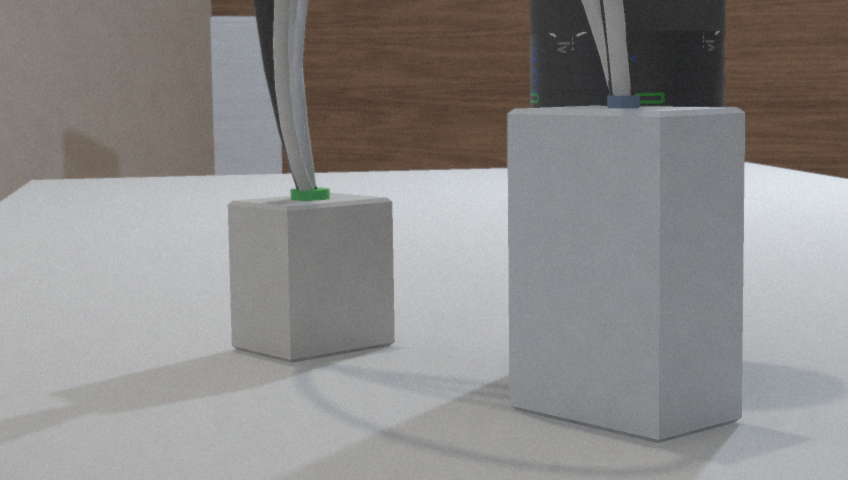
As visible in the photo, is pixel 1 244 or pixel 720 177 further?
pixel 1 244

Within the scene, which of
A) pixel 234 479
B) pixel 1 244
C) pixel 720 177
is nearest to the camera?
pixel 234 479

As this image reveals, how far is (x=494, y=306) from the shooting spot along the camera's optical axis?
876mm

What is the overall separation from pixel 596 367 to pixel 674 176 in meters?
0.082

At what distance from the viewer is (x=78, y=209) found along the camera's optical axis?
5.023ft

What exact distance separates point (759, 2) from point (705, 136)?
3.251m

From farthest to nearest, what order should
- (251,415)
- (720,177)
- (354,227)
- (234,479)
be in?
(354,227) > (251,415) > (720,177) > (234,479)

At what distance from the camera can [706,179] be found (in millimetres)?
559

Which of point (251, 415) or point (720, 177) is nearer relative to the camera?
point (720, 177)

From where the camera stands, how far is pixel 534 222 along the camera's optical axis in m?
0.592

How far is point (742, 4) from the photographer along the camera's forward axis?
3.692 metres

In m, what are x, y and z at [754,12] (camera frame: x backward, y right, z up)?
(-3.684, 0.821, 0.565)

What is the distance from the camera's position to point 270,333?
72.5 cm

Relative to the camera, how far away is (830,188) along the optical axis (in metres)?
1.658

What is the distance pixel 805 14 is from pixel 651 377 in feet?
10.694

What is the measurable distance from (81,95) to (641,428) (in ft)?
10.678

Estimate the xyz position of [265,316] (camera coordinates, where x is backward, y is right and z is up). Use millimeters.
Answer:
(-727, -78, -38)

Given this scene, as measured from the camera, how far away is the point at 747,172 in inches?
75.46

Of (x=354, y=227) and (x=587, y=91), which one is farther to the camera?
(x=354, y=227)

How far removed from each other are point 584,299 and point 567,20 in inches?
5.37

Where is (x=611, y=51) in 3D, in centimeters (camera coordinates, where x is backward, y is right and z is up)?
(-57.6, 7.3, 7.3)

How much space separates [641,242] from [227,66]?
2528mm

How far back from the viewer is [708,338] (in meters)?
0.567
